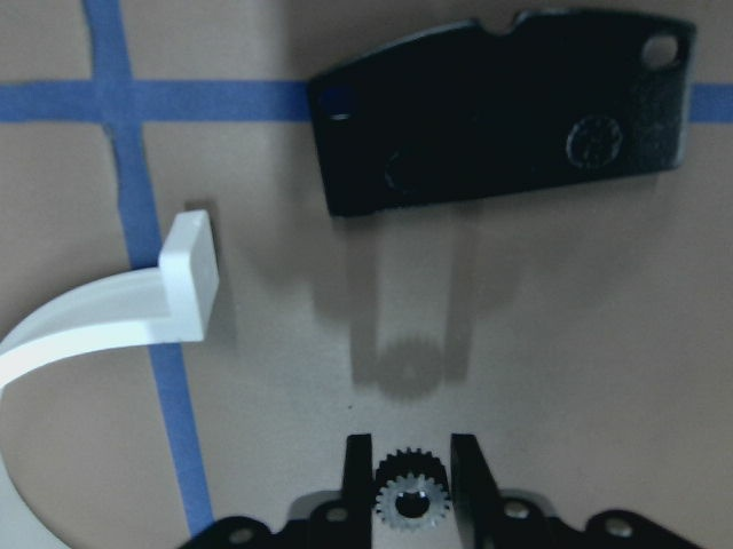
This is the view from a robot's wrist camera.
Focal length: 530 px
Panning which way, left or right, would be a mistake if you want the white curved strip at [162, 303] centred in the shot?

right

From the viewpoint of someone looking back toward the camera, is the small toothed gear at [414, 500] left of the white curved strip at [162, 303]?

yes

